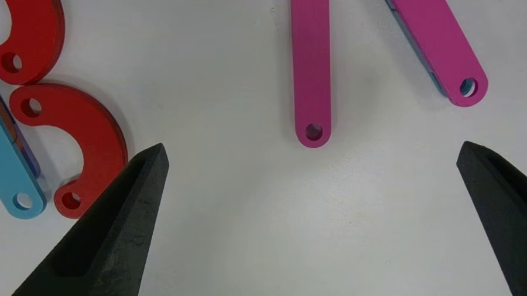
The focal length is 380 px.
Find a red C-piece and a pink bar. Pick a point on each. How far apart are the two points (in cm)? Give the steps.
Red C-piece: pixel (71, 111), depth ≈ 18.8 cm
Pink bar: pixel (307, 86), depth ≈ 18.7 cm
Gap in the image plane ≈ 11.9 cm
Depth gap = 18.8 − 18.7 = 0.1 cm
Straight-line distance = √(gap in the image plane² + depth gap²) = √(11.9² + 0.1²) = 11.9 cm
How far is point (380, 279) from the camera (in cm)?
22.7
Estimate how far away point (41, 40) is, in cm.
17.8
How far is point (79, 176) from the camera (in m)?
0.202
